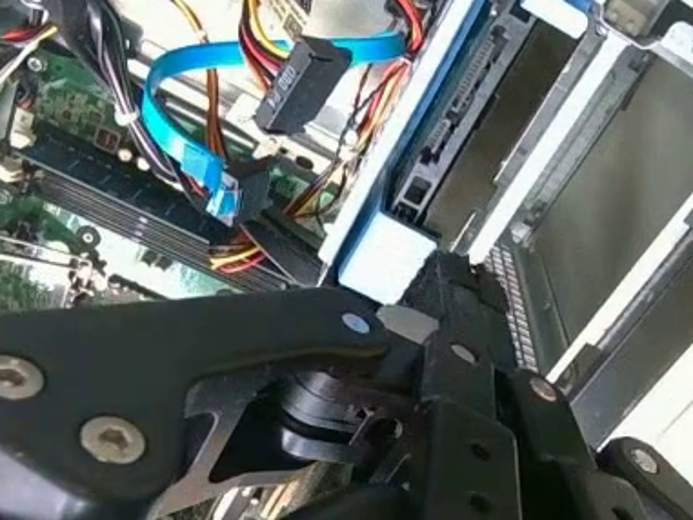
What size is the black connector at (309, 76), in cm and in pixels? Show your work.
Physical span: about 2.5 cm
Edge pixels: (275, 134), (330, 42)
Span in pixels = sqrt((330 - 275)^2 + (134 - 42)^2) = 107 px
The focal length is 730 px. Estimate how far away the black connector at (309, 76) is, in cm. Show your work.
Distance from the camera = focal length * physical span / span in pixels = 730 * 2.5 / 107 = 17.1 cm
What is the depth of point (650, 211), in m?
0.257
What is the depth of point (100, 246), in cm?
36.9
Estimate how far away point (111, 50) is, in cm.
25.3
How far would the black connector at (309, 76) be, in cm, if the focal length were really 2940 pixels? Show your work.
Distance from the camera = focal length * physical span / span in pixels = 2940 * 2.5 / 107 = 68.7 cm
